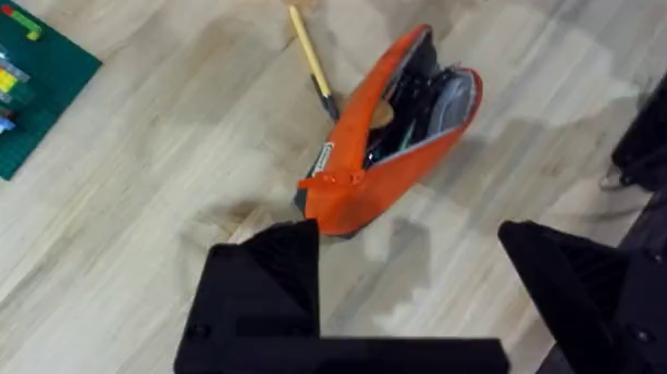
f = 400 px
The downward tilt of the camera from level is 80 degrees.
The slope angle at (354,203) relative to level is 59 degrees.
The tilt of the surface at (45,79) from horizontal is 2 degrees.
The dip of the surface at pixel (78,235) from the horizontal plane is 0 degrees.
